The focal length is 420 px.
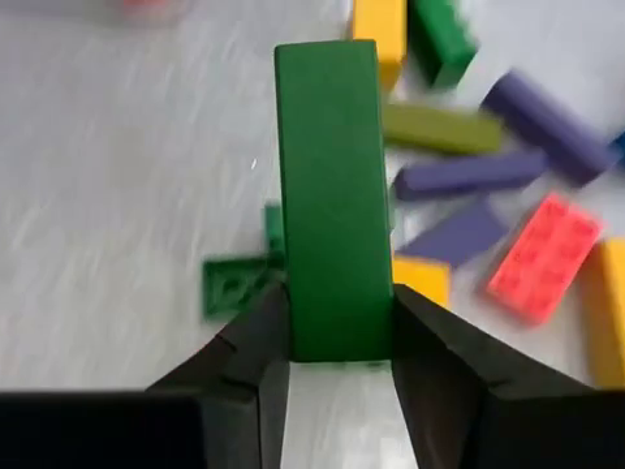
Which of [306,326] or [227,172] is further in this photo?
[227,172]

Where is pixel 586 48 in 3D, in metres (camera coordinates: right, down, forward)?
(0.180, -0.122, 0.285)

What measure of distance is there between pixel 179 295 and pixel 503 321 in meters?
0.175

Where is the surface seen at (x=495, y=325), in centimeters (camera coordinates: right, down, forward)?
(9.6, 4.8, 22.7)

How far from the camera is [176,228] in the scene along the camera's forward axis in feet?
0.790

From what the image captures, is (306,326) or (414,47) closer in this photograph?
(306,326)

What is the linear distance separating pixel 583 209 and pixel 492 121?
7.2 centimetres

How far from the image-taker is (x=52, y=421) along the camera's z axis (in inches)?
1.30

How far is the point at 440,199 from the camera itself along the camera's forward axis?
0.248 m

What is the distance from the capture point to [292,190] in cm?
9.5

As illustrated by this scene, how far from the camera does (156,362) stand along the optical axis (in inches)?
8.55

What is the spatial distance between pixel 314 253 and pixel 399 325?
24 mm

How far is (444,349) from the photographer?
0.231 ft

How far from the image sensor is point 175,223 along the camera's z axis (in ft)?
0.793

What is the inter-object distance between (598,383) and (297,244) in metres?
0.202

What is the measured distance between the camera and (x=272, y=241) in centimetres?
21.1

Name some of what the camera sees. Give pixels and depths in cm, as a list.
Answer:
- long green block (328, 196): 9.4 cm

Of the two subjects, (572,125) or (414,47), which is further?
(414,47)
